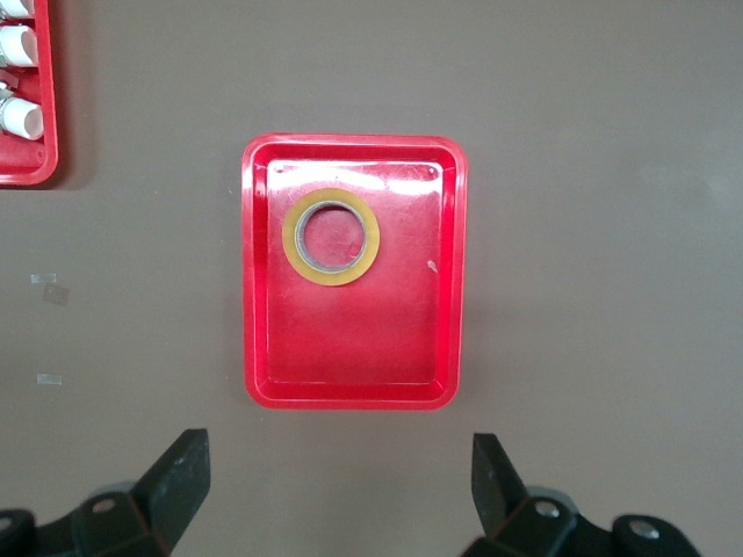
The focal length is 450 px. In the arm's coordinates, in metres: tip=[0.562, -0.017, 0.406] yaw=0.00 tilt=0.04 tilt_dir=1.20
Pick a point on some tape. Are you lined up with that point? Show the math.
Tape: pixel (323, 197)
Spot straight below the gripper: (358, 300)
Gap right in the image ≈ -0.038 m
Gap up in the image ≈ 0.125 m
Image right, in the arm's axes = (cos(yaw), sin(yaw)) = (cos(0.00), sin(0.00)) = (1.000, 0.000)
Image up, in the arm's axes = (-sin(yaw), cos(yaw)) = (0.000, 1.000)
Move = gap right * image right + gap up * image up = -0.038 * (1.000, 0.000) + 0.125 * (0.000, 1.000) = (-0.038, 0.125) m
Goal = tip + move = (0.562, -0.017) + (-0.038, 0.125) = (0.524, 0.108) m
Length of the move = sqrt((-0.038)^2 + 0.125^2) = 0.131 m
Lined up (within 0.02 m)? 0.131 >= 0.02, so no
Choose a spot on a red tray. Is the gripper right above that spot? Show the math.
Red tray: pixel (367, 341)
Spot straight below the gripper: (358, 300)
Gap right in the image ≈ 0.010 m
Gap up in the image ≈ -0.054 m
Image right, in the arm's axes = (cos(yaw), sin(yaw)) = (cos(0.00), sin(0.00)) = (1.000, 0.000)
Image up, in the arm's axes = (-sin(yaw), cos(yaw)) = (0.000, 1.000)
Move = gap right * image right + gap up * image up = 0.010 * (1.000, 0.000) + (-0.054) * (0.000, 1.000) = (0.010, -0.054) m
Goal = tip + move = (0.562, -0.017) + (0.010, -0.054) = (0.572, -0.071) m
Length of the move = sqrt(0.010^2 + (-0.054)^2) = 0.055 m
Lined up (within 0.02 m)? 0.055 >= 0.02, so no
